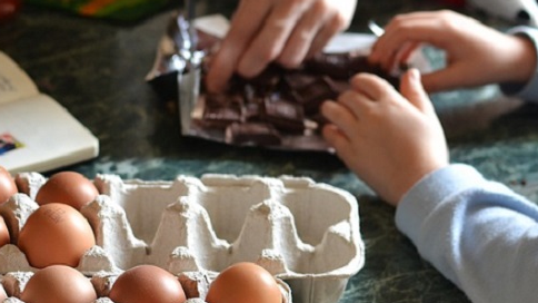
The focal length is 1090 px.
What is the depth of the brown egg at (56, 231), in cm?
99.8
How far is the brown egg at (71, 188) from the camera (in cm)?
107.6
